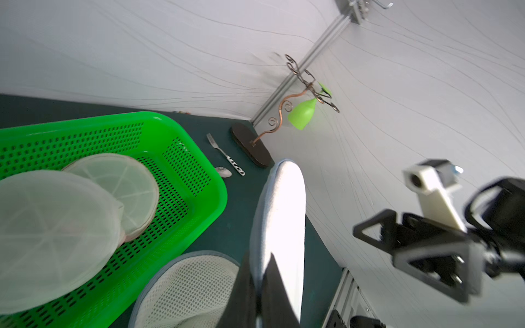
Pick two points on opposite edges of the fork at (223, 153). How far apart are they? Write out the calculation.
Real span ≈ 18.1 cm
Endpoints: (206, 134), (243, 175)
Span in pixels = √((243 − 206)² + (175 − 134)²) = 55 px
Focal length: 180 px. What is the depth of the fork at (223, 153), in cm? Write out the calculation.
Depth = focal length × real span ÷ span in pixels = 180 × 18.1 ÷ 55 = 59.2 cm
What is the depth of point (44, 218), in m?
0.232
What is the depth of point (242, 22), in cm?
49.8
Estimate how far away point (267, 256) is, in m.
0.072
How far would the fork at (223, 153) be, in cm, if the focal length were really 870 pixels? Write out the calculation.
Depth = focal length × real span ÷ span in pixels = 870 × 18.1 ÷ 55 = 286.3 cm
